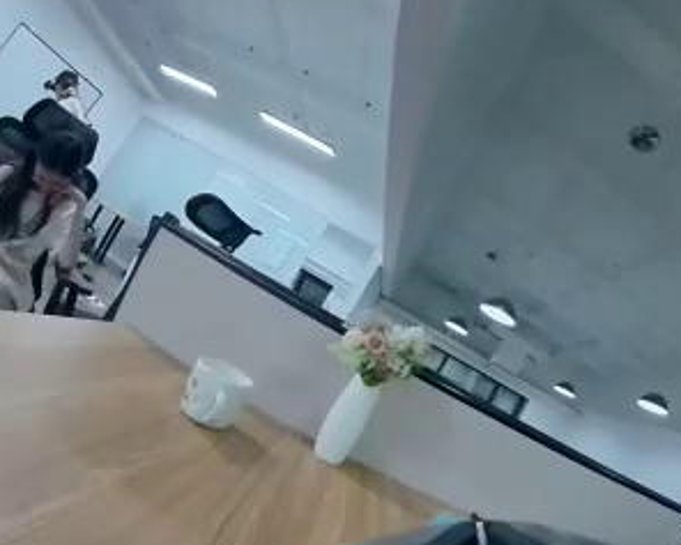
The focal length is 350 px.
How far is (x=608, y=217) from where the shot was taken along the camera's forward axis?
2916 mm

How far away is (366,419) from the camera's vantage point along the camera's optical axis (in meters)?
0.662

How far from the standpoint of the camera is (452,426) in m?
0.698

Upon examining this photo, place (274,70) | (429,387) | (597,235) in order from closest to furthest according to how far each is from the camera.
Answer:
(429,387), (597,235), (274,70)

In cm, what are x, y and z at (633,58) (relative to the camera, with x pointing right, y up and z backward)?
(182.9, 166.9, -175.5)

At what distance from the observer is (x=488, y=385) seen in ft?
20.894

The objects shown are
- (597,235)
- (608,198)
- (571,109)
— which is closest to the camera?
(571,109)

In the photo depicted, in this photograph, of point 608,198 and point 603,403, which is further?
point 603,403

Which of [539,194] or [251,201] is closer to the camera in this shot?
[539,194]

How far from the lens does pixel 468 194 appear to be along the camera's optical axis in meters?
4.194

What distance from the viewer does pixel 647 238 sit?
2.664m

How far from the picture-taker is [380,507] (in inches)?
20.50

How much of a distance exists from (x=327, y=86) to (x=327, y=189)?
1.711 meters

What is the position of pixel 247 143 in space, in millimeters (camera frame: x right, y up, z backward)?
(-1475, 1969, -5661)

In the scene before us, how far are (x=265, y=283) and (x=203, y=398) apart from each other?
0.328m

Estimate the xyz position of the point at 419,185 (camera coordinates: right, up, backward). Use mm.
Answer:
(611, 727, -2837)

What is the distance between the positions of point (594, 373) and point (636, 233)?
362.0 centimetres

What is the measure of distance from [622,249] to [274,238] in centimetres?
463.9

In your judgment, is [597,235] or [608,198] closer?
[608,198]

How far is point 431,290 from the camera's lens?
612.4 cm

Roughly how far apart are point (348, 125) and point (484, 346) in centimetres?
471.3

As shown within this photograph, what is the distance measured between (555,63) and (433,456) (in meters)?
2.977

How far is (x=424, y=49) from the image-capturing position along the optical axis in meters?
1.457
